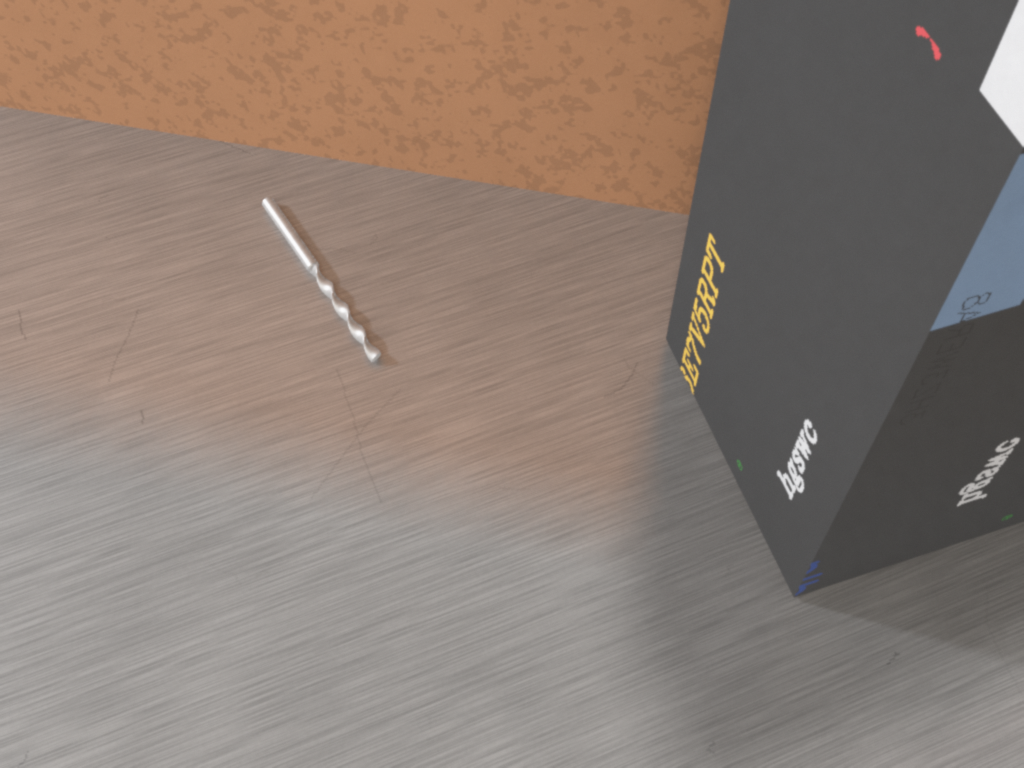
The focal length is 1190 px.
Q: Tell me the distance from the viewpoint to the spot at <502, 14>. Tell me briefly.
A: Maybe 25 cm.
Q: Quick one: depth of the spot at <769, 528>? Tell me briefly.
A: Depth: 24 cm.
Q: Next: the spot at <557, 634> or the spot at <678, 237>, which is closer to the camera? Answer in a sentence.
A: It's the spot at <557, 634>.
